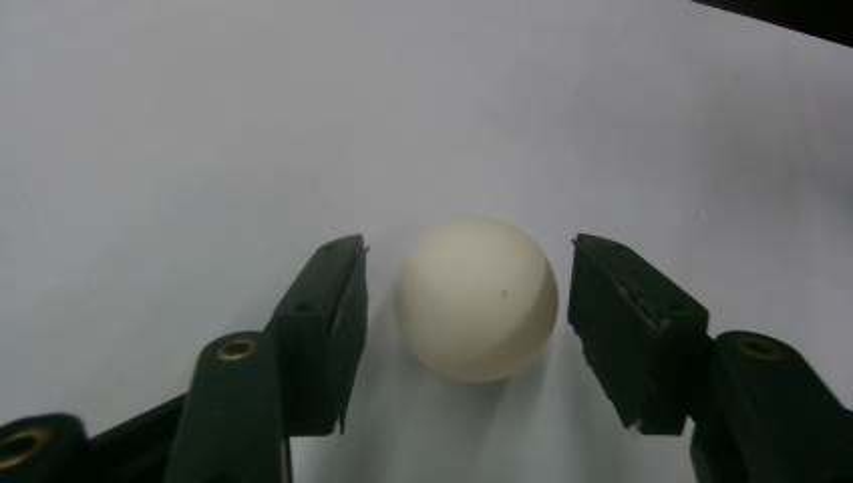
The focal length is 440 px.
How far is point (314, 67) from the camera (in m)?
0.197
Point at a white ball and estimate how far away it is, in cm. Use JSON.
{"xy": [475, 296], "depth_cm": 7.8}
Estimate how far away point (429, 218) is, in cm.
14.9
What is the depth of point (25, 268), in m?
0.122
